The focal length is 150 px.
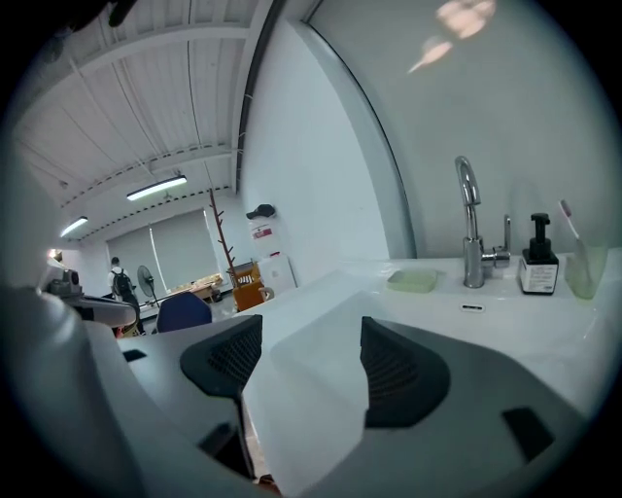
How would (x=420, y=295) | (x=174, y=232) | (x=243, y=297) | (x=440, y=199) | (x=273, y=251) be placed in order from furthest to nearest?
1. (x=174, y=232)
2. (x=243, y=297)
3. (x=273, y=251)
4. (x=440, y=199)
5. (x=420, y=295)

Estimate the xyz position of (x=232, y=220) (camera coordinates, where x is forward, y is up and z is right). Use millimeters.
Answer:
(3888, 704, -2244)

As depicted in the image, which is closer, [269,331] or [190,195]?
[269,331]

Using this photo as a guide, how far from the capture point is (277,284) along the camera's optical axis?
138.0 centimetres

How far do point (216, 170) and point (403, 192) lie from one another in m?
3.795

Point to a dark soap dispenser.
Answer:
(536, 258)

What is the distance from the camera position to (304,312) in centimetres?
40.5

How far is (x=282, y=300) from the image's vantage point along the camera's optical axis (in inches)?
19.71

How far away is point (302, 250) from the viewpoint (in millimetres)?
1105

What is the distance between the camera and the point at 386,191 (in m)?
0.487

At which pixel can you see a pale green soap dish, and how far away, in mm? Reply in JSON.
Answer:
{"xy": [413, 281], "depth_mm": 347}

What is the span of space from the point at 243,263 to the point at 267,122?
3.738 meters

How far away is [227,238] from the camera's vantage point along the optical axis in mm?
3820

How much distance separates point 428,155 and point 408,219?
0.828 ft

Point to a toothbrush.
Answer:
[571,222]

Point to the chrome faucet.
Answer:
[471, 229]

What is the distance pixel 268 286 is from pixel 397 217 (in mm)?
1224

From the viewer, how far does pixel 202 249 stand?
3568 millimetres

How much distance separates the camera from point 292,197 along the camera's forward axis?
1023 mm

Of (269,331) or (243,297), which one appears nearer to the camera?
(269,331)

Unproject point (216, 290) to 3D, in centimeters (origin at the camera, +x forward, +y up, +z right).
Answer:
(349.0, -123.7, -257.4)
